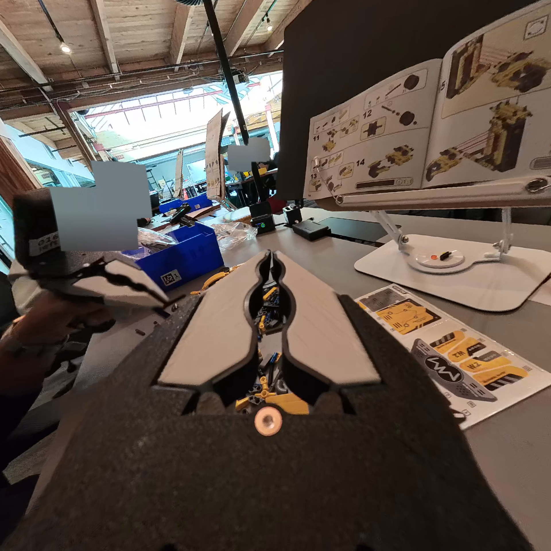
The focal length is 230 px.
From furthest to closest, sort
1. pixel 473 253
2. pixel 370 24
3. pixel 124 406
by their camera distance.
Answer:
1. pixel 473 253
2. pixel 370 24
3. pixel 124 406

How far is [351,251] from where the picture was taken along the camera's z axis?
0.494 meters

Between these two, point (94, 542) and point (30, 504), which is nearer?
point (94, 542)

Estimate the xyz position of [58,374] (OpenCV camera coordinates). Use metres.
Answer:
(-1.477, 0.672, 1.576)

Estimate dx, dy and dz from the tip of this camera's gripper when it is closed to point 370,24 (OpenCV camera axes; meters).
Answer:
(0.116, -0.293, 0.130)

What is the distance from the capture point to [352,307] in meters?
0.091

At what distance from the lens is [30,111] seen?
4.354 meters

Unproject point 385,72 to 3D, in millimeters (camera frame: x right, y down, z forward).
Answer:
(130, -241, 275)

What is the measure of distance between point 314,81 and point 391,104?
15.9cm

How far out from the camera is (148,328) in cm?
44.8

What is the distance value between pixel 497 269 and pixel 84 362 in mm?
664

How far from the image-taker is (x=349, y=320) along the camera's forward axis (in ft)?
0.277

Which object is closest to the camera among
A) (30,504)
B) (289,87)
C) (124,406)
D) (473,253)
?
(124,406)

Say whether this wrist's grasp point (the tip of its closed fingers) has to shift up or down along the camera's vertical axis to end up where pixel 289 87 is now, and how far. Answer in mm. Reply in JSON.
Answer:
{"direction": "up", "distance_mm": 315}

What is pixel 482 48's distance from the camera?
20.2 cm

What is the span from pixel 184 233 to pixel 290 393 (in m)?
0.648

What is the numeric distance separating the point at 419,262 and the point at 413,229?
17.1cm

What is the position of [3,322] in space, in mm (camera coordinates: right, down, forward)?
(-1218, 208, 1033)

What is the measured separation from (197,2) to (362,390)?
6.967 feet

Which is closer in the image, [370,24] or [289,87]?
[370,24]

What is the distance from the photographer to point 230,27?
468.4 centimetres

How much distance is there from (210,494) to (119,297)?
288 millimetres

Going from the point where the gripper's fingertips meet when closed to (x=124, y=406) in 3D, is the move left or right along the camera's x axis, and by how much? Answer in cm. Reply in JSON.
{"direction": "left", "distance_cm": 3.8}

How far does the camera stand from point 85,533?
0.038 m

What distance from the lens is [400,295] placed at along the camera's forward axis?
33.0 centimetres

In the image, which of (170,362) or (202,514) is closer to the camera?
(202,514)

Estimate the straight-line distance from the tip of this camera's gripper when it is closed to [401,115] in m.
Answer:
0.245
